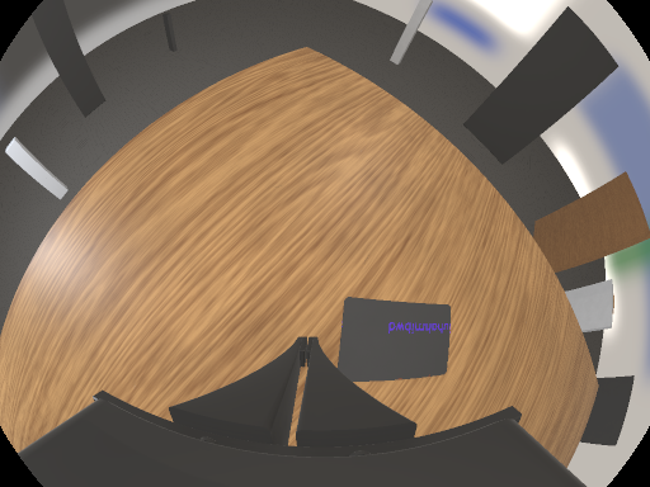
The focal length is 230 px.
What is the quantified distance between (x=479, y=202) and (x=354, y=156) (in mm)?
137

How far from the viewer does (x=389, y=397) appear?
0.126 m

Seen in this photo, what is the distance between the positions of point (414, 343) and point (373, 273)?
5.7 centimetres

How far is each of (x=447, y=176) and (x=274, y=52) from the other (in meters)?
2.086

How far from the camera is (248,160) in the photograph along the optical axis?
15.6cm

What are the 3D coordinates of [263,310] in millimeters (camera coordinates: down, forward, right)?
(39, 129, -36)

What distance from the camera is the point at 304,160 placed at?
0.543 feet

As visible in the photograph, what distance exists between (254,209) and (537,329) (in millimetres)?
313

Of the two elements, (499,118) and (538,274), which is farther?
(499,118)

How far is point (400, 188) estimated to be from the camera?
0.581 feet

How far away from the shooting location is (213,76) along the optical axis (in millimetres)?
1257

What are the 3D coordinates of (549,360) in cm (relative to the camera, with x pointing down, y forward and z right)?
(14.7, 16.5, 28.0)

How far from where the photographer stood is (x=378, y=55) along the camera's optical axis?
178.9cm

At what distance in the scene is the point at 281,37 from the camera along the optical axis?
1.590 metres

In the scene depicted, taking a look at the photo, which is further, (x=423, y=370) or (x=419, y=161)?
(x=419, y=161)

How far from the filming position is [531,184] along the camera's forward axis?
5.723 ft

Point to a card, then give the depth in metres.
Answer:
[394,340], 0.138 metres

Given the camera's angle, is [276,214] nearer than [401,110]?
Yes
